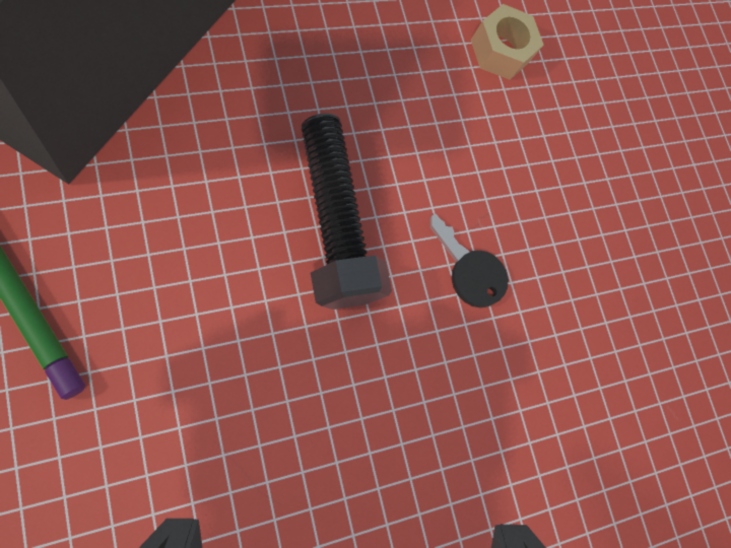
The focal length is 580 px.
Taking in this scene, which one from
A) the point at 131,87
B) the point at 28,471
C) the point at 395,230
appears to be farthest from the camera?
the point at 395,230

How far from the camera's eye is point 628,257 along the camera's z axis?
0.256 m

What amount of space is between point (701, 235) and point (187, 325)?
0.229 m

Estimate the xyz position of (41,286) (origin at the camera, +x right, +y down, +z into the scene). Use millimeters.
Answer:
(-111, 4, 198)

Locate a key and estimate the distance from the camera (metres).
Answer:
[472,269], 0.233 metres

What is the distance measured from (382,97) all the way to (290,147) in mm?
47

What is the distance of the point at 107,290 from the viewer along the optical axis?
0.203m

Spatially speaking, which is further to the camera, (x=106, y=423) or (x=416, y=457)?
(x=416, y=457)

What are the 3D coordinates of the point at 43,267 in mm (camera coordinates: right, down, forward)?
(-111, -2, 200)

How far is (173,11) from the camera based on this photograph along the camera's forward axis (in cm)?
20.2

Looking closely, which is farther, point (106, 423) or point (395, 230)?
point (395, 230)

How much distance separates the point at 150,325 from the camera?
20.3cm

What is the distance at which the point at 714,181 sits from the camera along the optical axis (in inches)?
10.95

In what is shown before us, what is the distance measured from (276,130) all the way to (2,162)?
0.098 metres

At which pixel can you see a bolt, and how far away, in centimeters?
(339, 222), 20.9 centimeters

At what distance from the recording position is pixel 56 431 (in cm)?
18.9

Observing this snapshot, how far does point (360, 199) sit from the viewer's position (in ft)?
0.767

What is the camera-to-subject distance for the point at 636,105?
279 millimetres

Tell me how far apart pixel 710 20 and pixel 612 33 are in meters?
0.063

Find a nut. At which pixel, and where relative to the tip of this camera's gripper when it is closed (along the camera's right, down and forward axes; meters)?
(514, 32), offset (0.071, -0.154, 0.169)
